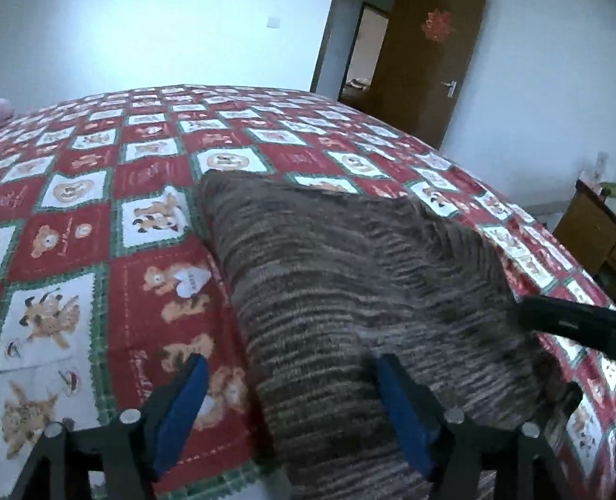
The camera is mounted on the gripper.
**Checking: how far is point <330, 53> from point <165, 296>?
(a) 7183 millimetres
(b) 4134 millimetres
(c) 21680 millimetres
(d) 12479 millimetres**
(b) 4134 millimetres

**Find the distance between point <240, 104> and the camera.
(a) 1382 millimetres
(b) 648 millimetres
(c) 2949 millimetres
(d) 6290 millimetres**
(b) 648 millimetres

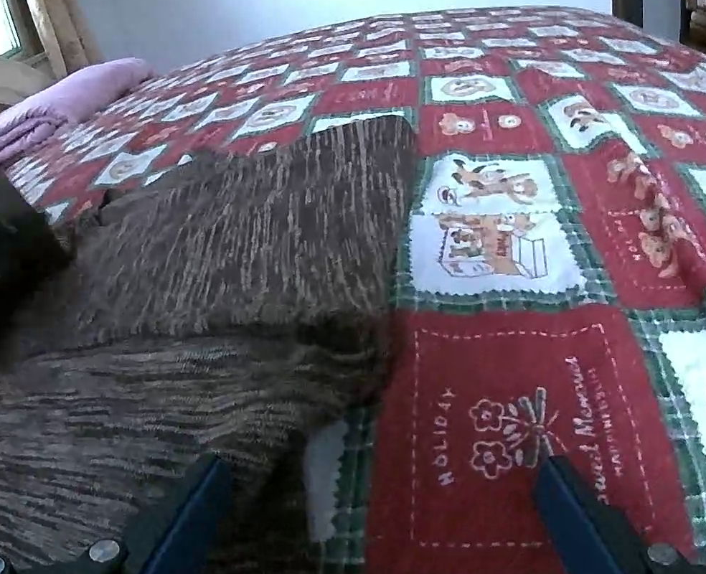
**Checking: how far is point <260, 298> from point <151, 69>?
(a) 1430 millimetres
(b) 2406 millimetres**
(a) 1430 millimetres

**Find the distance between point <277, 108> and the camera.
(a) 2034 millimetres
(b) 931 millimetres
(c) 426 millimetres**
(c) 426 millimetres

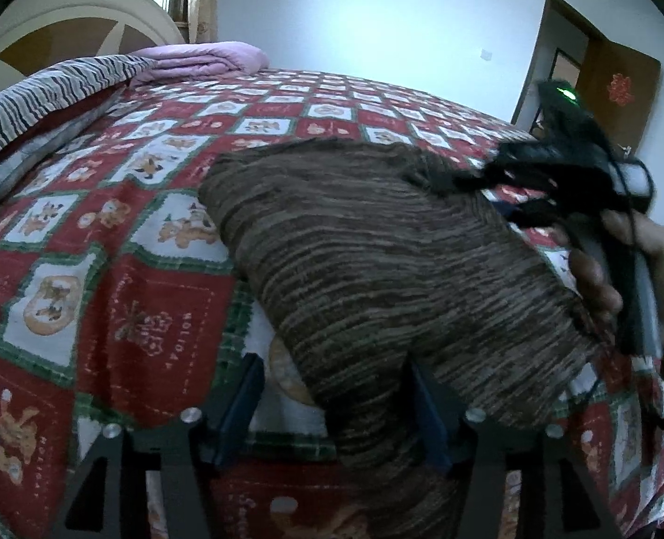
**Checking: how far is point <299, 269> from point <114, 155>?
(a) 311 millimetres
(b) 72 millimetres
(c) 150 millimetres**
(a) 311 millimetres

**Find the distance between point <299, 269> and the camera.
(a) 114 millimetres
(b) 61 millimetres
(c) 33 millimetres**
(a) 114 millimetres

